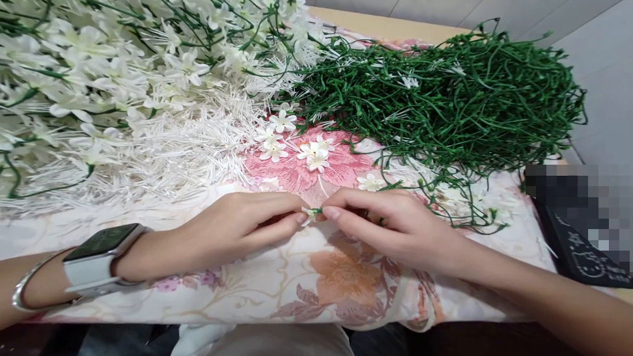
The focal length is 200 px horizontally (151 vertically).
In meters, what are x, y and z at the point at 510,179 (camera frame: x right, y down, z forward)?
(0.240, 0.003, 0.299)

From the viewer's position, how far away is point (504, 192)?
0.927 feet

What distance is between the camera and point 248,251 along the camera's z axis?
0.448 feet

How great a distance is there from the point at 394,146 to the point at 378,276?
182mm

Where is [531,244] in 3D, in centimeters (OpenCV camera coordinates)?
(23.4, 9.8, 26.5)

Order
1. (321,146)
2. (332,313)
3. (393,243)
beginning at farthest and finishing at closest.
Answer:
(321,146), (332,313), (393,243)

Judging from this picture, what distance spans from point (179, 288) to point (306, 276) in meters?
0.107

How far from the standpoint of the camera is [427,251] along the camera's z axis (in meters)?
0.142

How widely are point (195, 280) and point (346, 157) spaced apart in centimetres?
21.9

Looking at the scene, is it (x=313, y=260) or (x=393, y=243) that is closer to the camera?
(x=393, y=243)

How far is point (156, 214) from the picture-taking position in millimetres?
170

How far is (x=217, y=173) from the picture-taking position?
0.641ft

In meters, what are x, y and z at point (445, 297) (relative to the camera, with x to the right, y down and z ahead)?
(0.117, 0.145, 0.208)

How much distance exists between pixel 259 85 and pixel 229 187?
143mm

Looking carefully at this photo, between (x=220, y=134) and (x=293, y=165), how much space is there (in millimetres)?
87

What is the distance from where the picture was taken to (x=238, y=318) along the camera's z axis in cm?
15.8

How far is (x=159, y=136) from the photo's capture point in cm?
16.0

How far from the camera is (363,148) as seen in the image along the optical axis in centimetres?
26.1

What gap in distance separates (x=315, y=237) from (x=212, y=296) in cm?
10.8

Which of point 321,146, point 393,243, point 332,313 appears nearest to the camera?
point 393,243

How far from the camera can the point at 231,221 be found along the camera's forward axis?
0.131 m

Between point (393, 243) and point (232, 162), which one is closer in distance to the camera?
point (393, 243)
